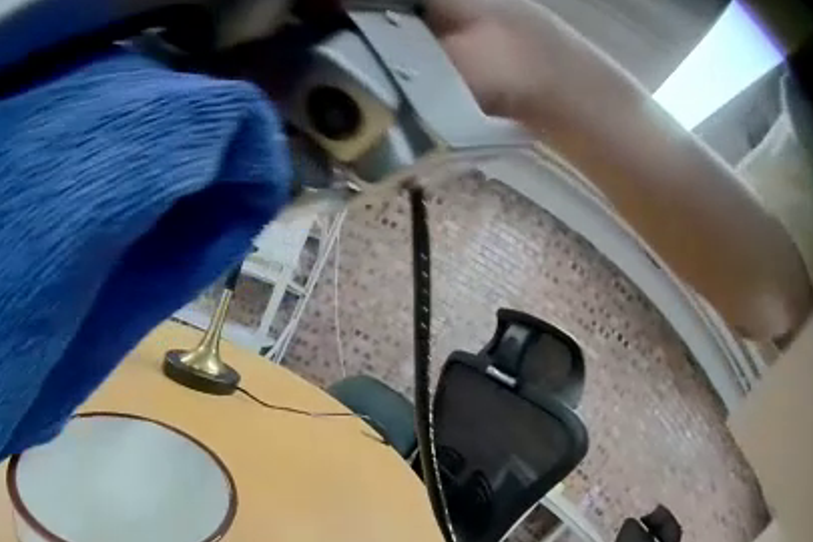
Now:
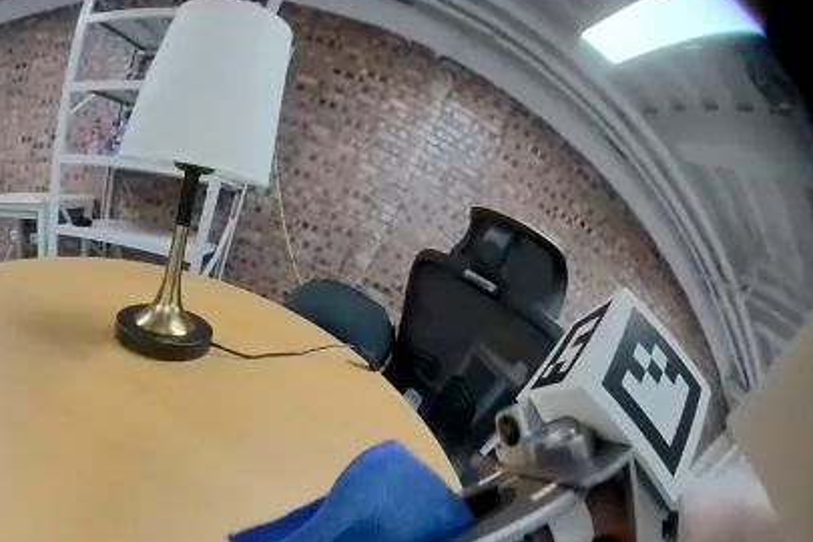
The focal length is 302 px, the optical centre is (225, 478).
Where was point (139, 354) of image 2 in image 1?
[176, 381]
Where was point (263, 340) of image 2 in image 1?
[285, 399]
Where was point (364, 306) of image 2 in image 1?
[397, 401]
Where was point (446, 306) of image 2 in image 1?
[471, 403]
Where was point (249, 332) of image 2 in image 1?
[276, 392]
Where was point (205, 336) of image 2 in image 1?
[233, 380]
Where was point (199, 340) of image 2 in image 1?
[227, 380]
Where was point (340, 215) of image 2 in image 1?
[390, 326]
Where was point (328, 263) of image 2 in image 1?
[374, 370]
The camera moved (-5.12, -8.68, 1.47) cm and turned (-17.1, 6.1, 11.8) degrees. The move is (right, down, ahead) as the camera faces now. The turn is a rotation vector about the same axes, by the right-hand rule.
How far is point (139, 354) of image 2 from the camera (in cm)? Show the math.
Same point in image 1: (176, 381)
Lens distortion: too large to triangulate
Estimated depth ≈ 34.2 cm
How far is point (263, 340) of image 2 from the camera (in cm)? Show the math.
Same point in image 1: (285, 399)
Lens distortion: too large to triangulate
Estimated depth ≈ 46.7 cm
